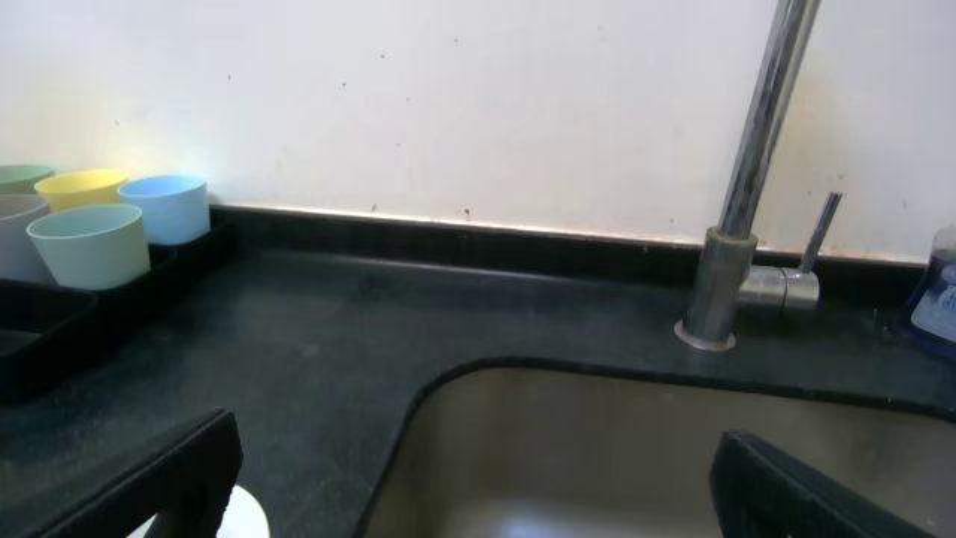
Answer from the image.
the faucet distance (gripper tips):
33.7 cm.
